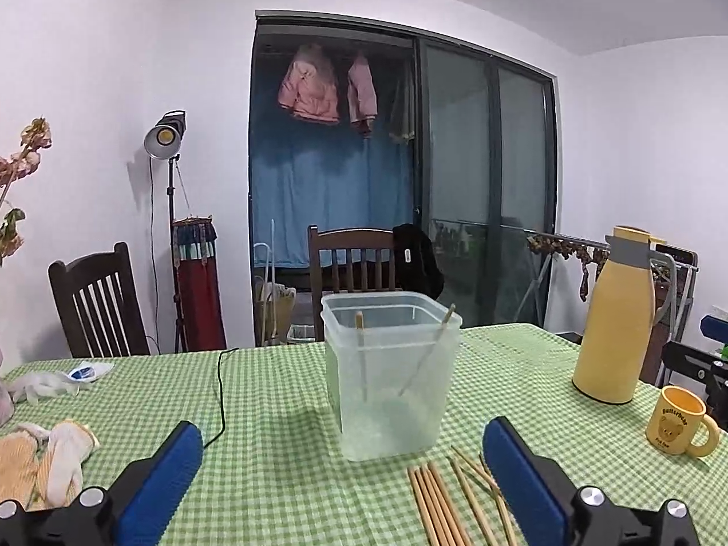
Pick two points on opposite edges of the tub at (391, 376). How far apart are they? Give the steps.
Real size ≈ 22.2 cm
Edges: (389, 292), (403, 455)
Size in pixels = √((403 - 389)² + (455 - 292)²) = 164 px
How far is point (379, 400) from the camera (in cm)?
39.1
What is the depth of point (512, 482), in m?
0.085
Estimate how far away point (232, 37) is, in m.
1.490
